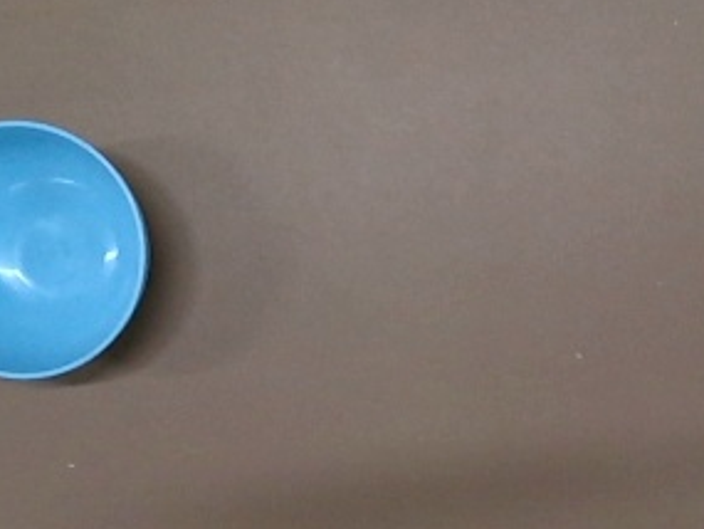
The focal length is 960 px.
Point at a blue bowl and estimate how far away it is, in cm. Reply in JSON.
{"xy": [23, 253], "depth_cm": 54.0}
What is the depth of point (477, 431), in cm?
55.3
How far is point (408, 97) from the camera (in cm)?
53.8
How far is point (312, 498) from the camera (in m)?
0.559
